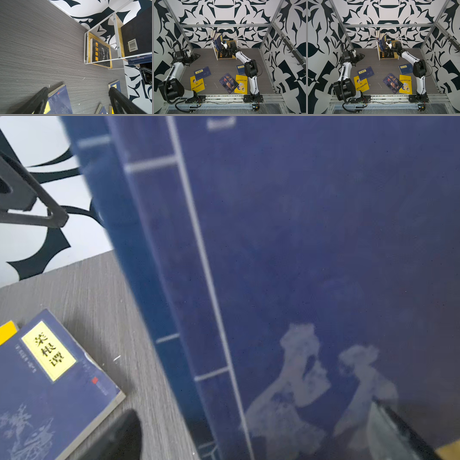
[INFO] gripper-frame vertical shift to the outermost navy book at [353, 193]: 7.1 cm up.
[INFO] TCP lateral offset to the outermost navy book at [353, 193]: 2.0 cm right.
